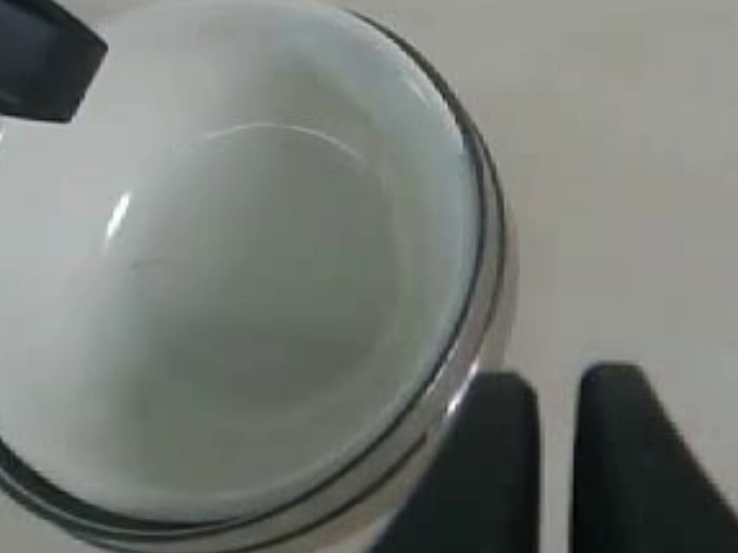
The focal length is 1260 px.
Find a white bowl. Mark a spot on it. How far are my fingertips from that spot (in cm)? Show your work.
Where the fingertips would meet: pixel (551, 460), depth ~ 12.0 cm
White bowl: pixel (214, 279), depth ~ 37.1 cm
Forward = object depth - fingertip depth = 37.1 - 12.0 = 25.1 cm
Right of the fingertips ~ -9.9 cm
Down from the fingertips ~ 1.3 cm
Total distance = sqrt(forward**2 + right**2 + down**2) = sqrt(25.1**2 + (-9.9)**2 + 1.3**2) = 27.0 cm
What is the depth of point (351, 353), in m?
0.356
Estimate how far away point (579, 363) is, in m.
0.362
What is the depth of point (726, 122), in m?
0.391
